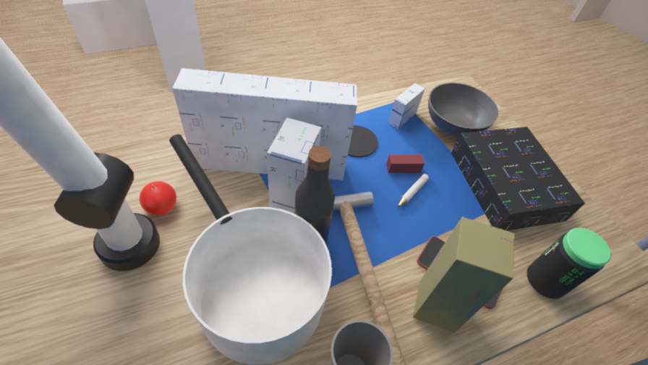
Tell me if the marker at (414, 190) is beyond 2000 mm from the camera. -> no
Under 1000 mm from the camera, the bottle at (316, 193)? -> yes
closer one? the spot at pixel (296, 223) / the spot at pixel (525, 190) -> the spot at pixel (296, 223)
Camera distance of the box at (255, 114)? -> approx. 658 mm
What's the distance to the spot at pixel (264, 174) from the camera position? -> approx. 779 mm
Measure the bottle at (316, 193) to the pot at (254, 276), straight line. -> approx. 196 mm
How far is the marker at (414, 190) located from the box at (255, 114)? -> approx. 340 mm
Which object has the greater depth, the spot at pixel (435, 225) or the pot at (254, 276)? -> the spot at pixel (435, 225)
